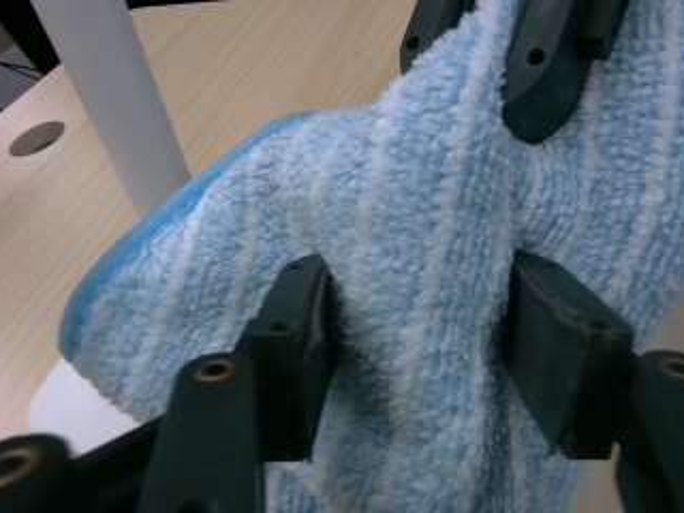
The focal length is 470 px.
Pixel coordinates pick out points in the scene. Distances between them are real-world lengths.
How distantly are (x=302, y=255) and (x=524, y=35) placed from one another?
0.241 ft

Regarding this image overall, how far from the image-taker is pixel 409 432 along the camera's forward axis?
96 mm

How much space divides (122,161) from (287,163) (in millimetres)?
123

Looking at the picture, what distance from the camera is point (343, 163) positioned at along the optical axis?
0.108 metres

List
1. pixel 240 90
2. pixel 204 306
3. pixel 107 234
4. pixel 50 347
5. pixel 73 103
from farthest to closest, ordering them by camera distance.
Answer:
pixel 73 103 > pixel 240 90 > pixel 107 234 > pixel 50 347 > pixel 204 306

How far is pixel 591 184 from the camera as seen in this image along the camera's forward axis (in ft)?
0.367

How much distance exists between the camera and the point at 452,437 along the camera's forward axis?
3.89 inches

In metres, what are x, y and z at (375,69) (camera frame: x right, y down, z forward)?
(0.028, -0.152, 0.375)

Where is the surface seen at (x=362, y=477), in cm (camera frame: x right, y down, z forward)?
(0.5, 4.7, 9.9)

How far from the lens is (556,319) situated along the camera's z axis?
7.3 centimetres

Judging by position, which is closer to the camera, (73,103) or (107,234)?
(107,234)

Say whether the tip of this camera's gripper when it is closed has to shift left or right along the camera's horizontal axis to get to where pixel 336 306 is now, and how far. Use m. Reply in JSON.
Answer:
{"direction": "left", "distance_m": 0.020}

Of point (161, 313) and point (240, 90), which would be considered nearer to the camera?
point (161, 313)

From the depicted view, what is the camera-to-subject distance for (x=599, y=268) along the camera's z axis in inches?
4.34

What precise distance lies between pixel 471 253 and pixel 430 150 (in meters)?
0.024

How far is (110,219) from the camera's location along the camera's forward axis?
0.333 metres

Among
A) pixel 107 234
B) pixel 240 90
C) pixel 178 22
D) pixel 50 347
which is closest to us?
pixel 50 347

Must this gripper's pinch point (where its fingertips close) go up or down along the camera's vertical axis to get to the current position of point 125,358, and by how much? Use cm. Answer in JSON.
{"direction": "down", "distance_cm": 1.9}

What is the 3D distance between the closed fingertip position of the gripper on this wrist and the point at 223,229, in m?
0.053

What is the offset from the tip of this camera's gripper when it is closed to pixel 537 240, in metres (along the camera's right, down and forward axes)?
(0.030, -0.012, 0.000)

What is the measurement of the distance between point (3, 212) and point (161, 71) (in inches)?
7.53

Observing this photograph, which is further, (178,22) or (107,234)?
(178,22)

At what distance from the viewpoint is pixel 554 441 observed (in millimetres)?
72

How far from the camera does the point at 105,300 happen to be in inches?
4.99

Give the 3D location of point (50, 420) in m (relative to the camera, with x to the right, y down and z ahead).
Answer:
(-0.133, 0.075, 0.223)

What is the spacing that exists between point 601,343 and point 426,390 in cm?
4.1

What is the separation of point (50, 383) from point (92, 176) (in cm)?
19.1
